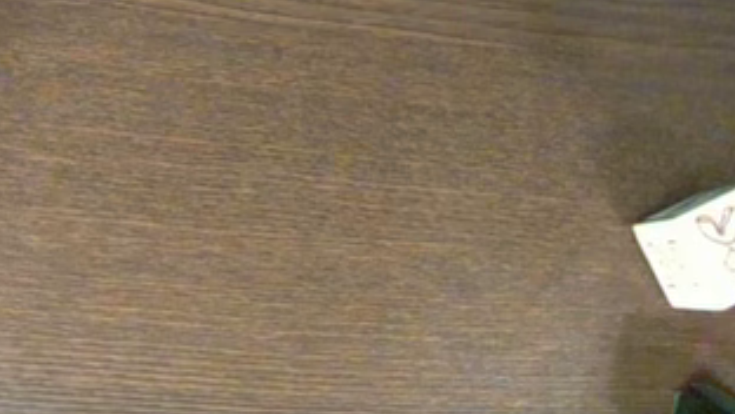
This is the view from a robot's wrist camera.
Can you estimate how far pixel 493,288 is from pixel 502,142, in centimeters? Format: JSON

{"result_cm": 5.1}

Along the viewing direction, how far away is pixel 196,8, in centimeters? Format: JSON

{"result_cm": 26.6}

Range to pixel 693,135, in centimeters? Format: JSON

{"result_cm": 27.9}

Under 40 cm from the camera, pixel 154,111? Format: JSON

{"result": true}

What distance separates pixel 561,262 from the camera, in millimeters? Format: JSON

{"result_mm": 269}

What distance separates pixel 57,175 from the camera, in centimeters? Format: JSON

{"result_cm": 25.4}

